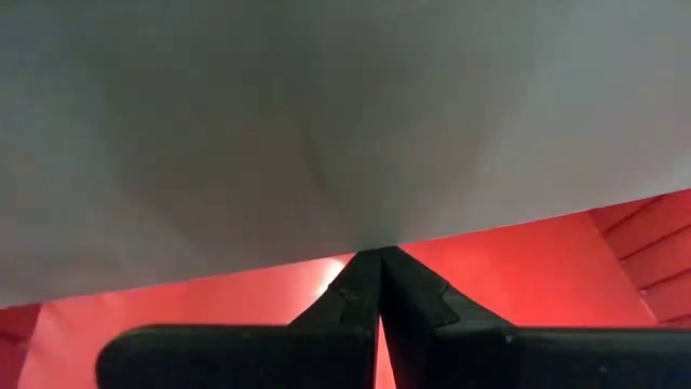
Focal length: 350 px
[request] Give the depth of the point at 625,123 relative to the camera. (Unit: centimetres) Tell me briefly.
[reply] It's roughly 8.0 cm from the lens.
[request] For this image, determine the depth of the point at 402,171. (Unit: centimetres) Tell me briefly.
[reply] Roughly 7.9 cm from the viewpoint.
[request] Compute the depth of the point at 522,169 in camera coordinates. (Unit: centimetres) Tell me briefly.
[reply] Close to 8.3 cm.
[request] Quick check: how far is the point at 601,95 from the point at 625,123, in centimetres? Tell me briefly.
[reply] They're about 1.3 cm apart.
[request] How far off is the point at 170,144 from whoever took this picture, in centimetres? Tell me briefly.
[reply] It's roughly 6.7 cm from the lens.
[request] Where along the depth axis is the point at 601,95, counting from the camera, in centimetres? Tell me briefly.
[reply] That's 7.3 cm.
